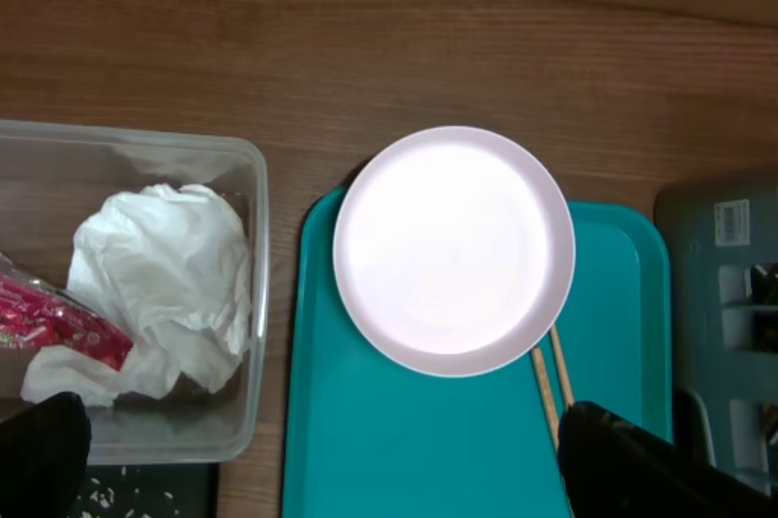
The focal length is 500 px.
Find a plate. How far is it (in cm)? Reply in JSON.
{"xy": [455, 252], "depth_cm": 39.0}
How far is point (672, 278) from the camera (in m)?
0.41
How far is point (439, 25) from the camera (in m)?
0.43
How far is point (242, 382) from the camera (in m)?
0.36
